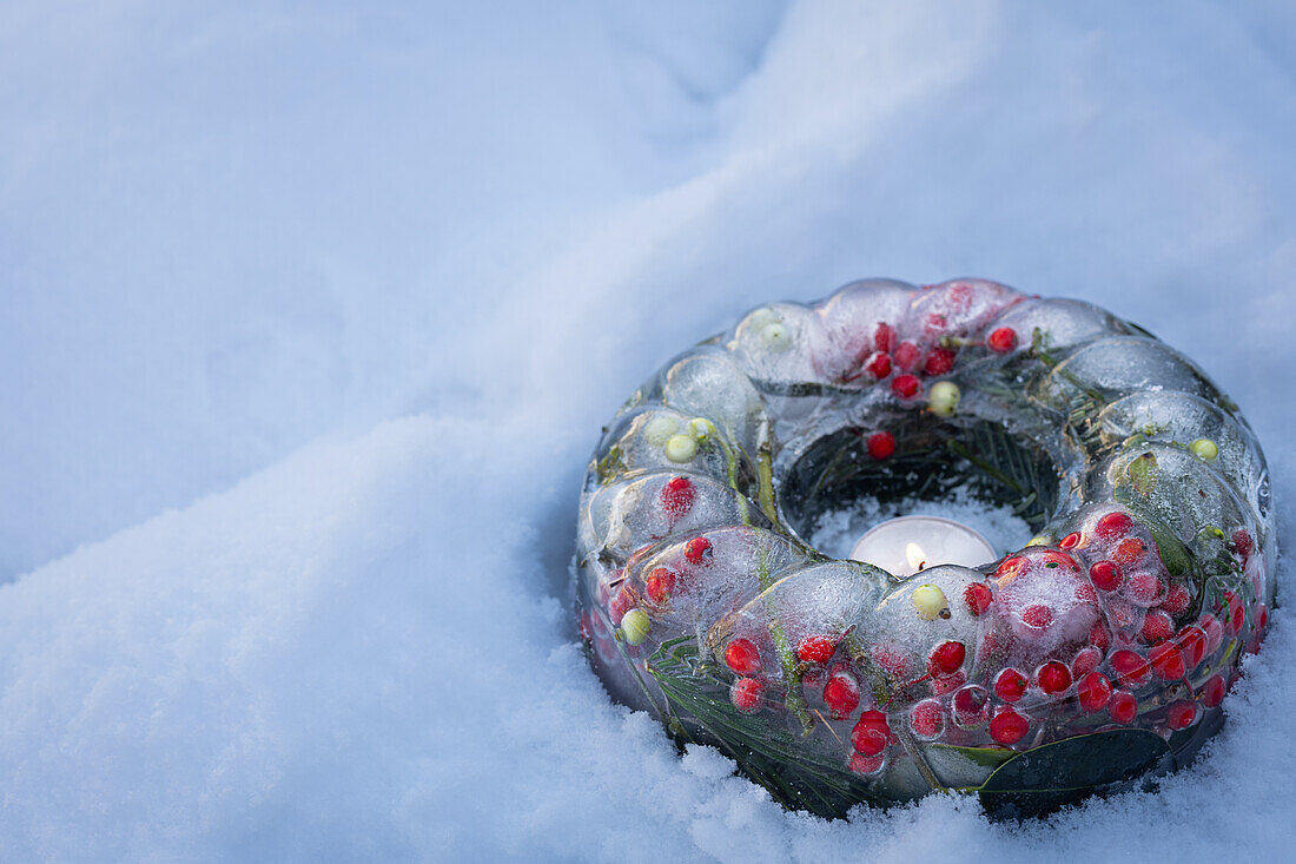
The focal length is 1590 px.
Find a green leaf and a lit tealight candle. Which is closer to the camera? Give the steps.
Green leaf: at (1073, 771), depth ≈ 41.2 cm
Lit tealight candle: at (921, 545), depth ≈ 45.4 cm
Depths: 41.2 < 45.4
Answer: green leaf
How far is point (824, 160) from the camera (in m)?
0.62
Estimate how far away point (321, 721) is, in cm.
46.3
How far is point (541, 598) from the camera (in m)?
0.50
